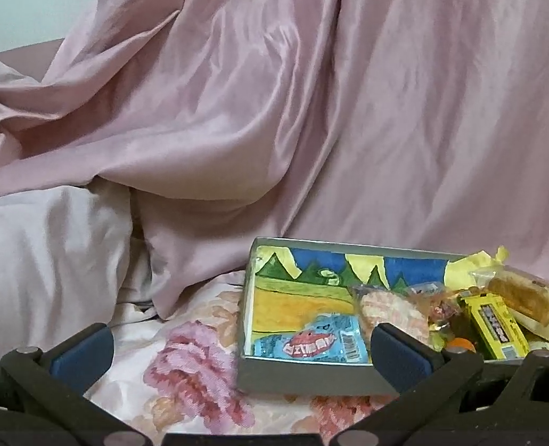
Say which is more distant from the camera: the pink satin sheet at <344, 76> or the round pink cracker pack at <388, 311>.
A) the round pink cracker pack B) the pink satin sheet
B
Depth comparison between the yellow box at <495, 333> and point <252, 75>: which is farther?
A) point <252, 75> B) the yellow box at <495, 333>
A
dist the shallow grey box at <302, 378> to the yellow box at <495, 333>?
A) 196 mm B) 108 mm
A
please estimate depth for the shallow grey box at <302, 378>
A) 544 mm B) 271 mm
B
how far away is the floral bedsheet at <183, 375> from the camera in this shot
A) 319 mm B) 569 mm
A
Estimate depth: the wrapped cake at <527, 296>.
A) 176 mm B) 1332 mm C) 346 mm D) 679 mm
C
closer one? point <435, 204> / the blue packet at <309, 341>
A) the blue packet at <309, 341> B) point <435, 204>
A
